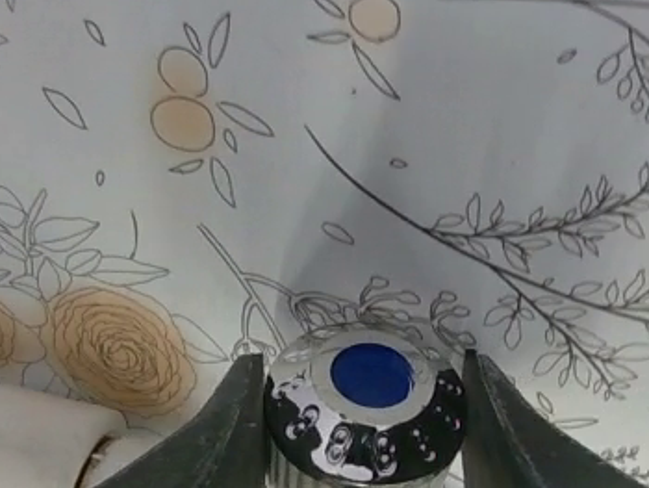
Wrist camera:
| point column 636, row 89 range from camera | 11.4 centimeters |
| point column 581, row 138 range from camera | 12.0 centimeters |
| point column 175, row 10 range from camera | 12.9 centimeters |
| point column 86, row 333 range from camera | 17.5 centimeters |
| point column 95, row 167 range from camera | 15.0 centimeters |
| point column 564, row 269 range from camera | 13.3 centimeters |
